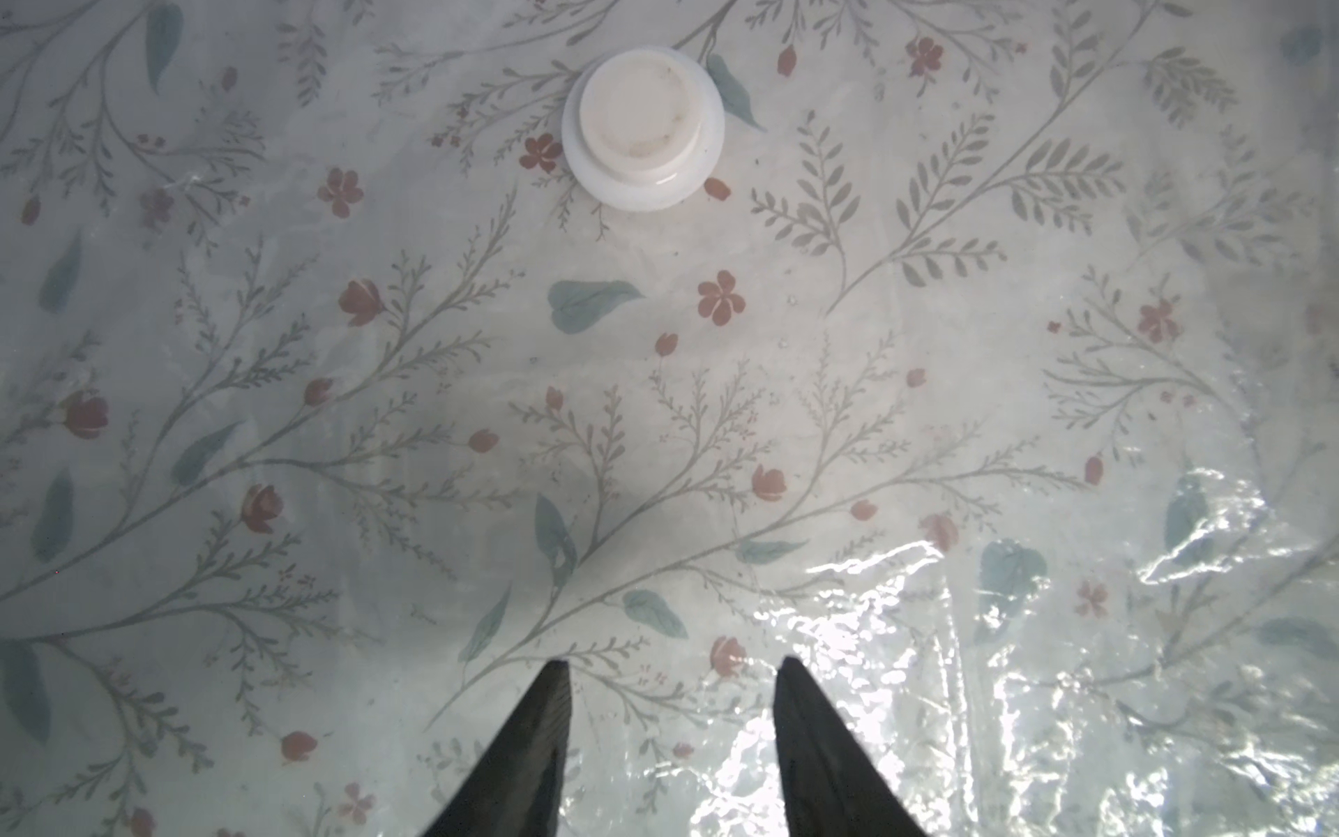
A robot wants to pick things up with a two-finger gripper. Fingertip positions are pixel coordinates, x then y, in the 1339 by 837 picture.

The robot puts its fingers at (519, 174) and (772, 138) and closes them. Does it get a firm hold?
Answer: Yes

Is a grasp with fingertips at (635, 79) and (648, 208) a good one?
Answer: No

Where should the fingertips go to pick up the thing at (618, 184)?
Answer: [[623, 26], [661, 265]]

